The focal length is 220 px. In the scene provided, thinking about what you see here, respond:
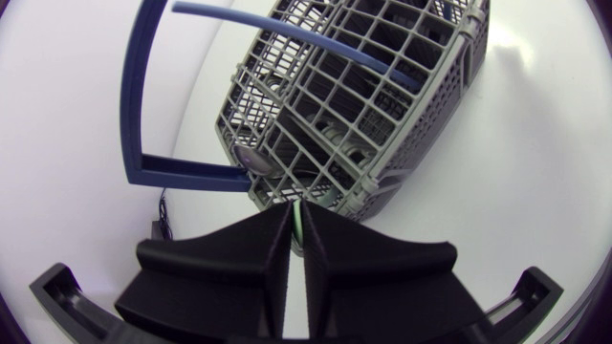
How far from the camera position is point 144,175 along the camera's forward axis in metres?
0.10

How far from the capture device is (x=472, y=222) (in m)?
0.14

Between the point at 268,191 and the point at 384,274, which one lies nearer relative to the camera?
the point at 384,274

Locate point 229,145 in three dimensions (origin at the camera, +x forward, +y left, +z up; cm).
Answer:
(17.8, 5.8, 0.9)

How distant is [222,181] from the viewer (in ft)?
0.45

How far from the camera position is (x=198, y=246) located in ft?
0.15

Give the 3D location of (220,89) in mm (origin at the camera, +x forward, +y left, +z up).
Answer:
(444, 170, 148)

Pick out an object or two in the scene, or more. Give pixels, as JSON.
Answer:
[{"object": "thin pale-green strip", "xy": [297, 224]}]

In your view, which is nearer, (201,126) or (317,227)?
(317,227)

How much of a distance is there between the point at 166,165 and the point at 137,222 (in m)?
0.94

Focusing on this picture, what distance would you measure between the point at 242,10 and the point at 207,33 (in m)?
0.14

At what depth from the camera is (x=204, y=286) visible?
0.120ft

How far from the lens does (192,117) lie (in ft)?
1.80

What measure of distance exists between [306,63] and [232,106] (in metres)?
0.09

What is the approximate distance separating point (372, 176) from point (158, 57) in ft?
1.99

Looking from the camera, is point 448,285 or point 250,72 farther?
point 250,72

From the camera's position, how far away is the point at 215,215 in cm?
43.2

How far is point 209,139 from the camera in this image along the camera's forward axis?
0.46 meters
